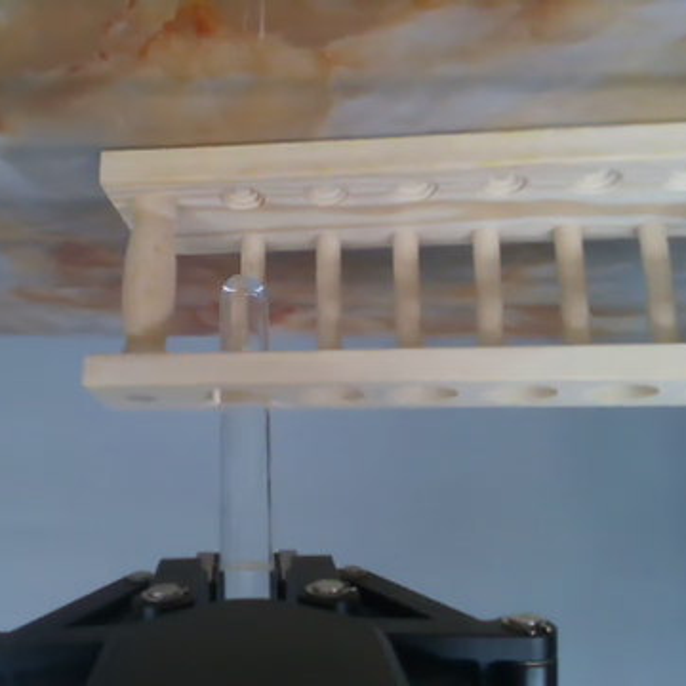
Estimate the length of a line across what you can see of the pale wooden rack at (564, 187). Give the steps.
True size: about 8.3 cm
Edge pixels: (469, 134), (476, 405)
Size in the image = sqrt((476 - 469)^2 + (405 - 134)^2) = 271 px
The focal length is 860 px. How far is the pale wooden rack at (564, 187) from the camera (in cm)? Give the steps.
Distance from the camera = focal length * true size / size in the image = 860 * 8.3 / 271 = 26.3 cm
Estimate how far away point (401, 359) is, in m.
0.248
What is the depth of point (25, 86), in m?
0.248
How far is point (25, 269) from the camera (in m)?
0.387
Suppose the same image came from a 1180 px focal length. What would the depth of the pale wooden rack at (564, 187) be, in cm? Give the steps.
Distance from the camera = focal length * true size / size in the image = 1180 * 8.3 / 271 = 36.1 cm
